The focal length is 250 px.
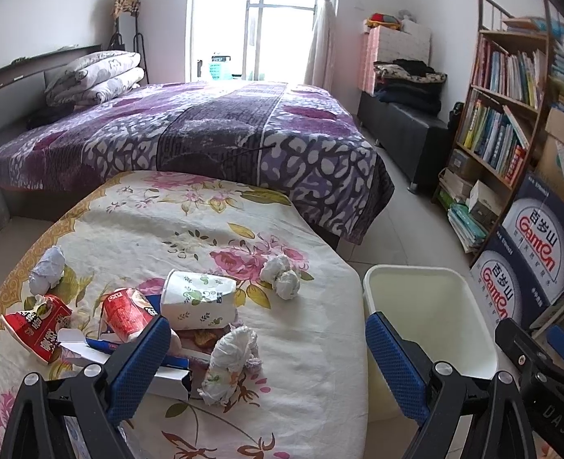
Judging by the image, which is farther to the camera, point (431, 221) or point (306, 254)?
point (431, 221)

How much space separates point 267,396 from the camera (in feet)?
0.706

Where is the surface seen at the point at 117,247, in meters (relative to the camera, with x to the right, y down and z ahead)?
(-0.270, 0.026, 0.351)

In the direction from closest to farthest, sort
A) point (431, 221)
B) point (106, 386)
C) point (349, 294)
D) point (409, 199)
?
point (106, 386), point (349, 294), point (431, 221), point (409, 199)

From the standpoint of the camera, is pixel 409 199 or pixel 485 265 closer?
pixel 485 265

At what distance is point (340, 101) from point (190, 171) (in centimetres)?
217.9

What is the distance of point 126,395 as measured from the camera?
5.8 cm

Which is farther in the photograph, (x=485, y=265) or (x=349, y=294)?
(x=485, y=265)

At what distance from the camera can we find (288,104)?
2.861 feet

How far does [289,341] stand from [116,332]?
0.192m

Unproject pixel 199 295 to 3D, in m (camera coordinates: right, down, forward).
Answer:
(-0.087, 0.069, 0.249)

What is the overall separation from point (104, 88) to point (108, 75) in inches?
4.90

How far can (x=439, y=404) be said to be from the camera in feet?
0.160

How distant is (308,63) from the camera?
1.987 meters

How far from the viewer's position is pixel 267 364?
0.245 m

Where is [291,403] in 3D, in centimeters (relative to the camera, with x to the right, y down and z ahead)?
(1.3, 17.6, 21.2)

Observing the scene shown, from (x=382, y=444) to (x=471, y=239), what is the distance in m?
0.786

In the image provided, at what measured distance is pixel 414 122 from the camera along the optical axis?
1.118 meters

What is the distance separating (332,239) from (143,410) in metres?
0.616

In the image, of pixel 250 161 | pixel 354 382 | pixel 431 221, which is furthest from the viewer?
pixel 431 221

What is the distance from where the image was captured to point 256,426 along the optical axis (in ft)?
0.615

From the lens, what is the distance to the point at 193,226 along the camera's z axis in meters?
0.399

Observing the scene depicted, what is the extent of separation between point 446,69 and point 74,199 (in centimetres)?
227.1
